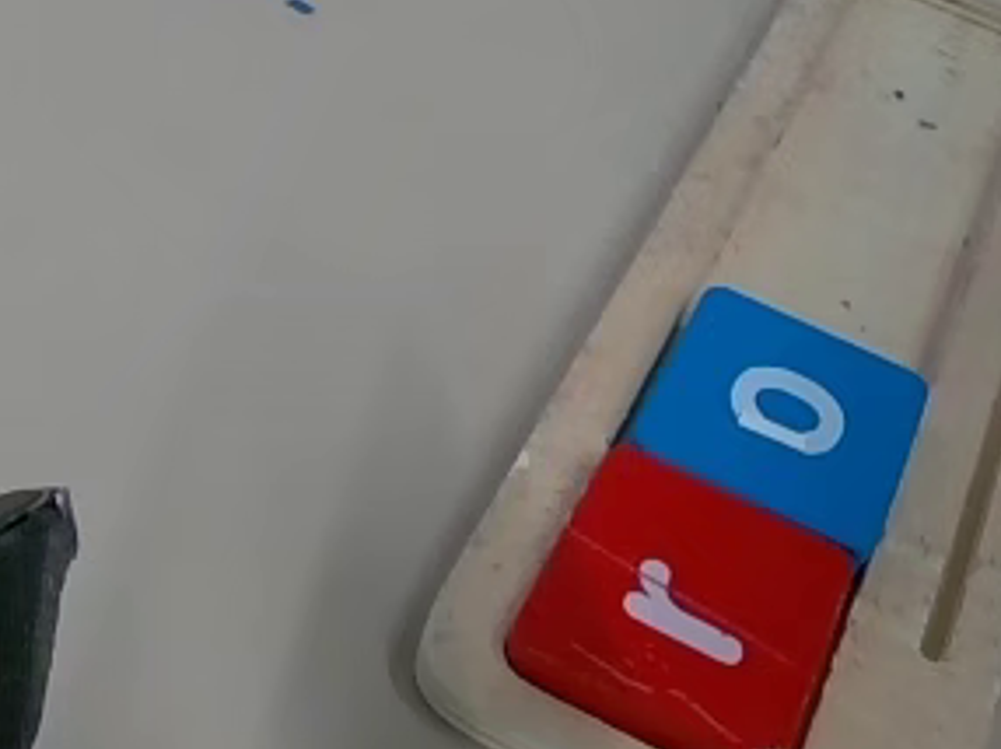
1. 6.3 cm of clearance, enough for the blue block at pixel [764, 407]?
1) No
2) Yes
2)
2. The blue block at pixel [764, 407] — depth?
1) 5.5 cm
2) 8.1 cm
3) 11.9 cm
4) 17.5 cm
4)
